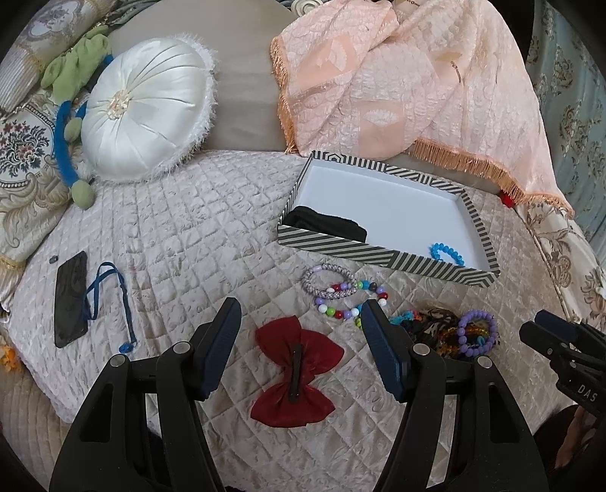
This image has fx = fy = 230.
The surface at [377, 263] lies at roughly 288 millimeters from the camera.
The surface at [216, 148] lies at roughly 556 millimeters from the camera.
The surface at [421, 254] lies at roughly 309 millimeters from the camera.
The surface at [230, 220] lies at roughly 340 millimeters from the camera.
